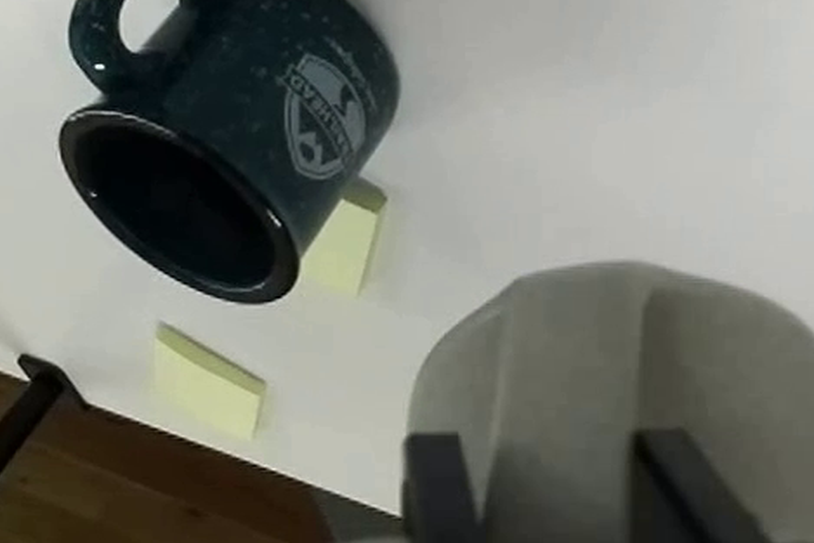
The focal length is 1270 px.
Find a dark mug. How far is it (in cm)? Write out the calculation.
Pixel: (216, 153)
Edge pixels: (70, 24), (344, 187)
Apparent span = sqrt((344 - 70)^2 + (187 - 24)^2) = 319 px
Physical span: about 11.4 cm
Distance = focal length * physical span / apparent span = 1270 * 11.4 / 319 = 45.4 cm
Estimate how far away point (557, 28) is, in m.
0.436
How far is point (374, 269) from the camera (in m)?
0.630
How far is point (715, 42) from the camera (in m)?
0.409
